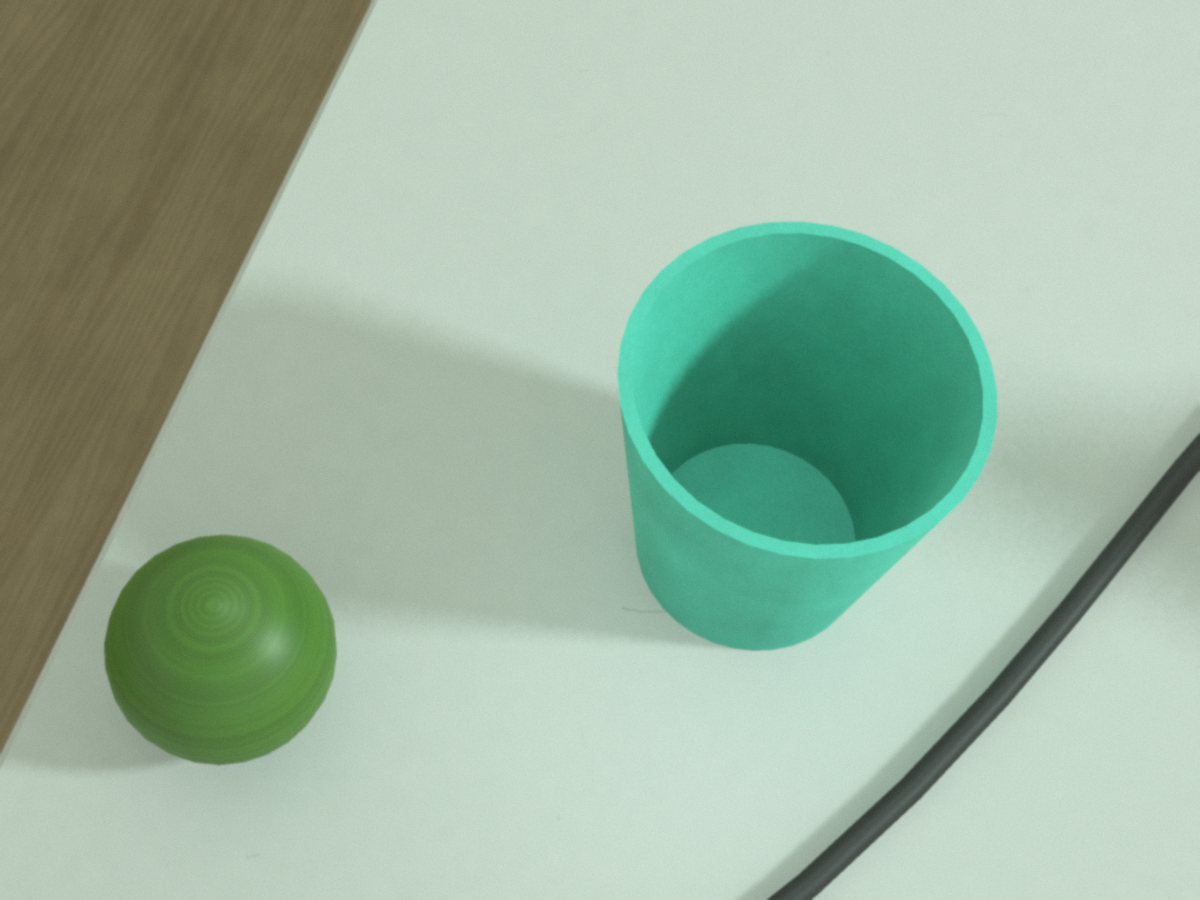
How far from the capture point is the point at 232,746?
0.438 metres

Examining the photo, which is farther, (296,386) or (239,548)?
(296,386)

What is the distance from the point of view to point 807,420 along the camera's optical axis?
0.499 m

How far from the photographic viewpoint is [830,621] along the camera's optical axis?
48.1 centimetres

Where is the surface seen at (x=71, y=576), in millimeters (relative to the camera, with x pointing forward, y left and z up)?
(1454, 366, -88)

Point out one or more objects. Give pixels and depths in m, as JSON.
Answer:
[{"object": "ball", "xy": [220, 649], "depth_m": 0.429}]

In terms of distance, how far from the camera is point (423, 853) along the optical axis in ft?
1.515

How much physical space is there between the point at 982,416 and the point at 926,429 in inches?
1.22

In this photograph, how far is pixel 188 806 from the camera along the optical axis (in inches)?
18.18

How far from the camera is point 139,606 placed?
435 mm

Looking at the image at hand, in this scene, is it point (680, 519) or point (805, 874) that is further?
point (805, 874)

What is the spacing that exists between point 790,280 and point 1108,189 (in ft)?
0.458

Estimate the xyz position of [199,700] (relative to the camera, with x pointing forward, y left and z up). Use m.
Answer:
(0.430, 0.082, -0.051)

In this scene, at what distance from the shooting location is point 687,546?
0.437m

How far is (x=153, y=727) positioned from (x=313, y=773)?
45 mm

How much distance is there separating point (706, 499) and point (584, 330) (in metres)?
0.056

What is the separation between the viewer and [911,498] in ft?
1.529

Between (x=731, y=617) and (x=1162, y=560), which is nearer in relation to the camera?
(x=731, y=617)
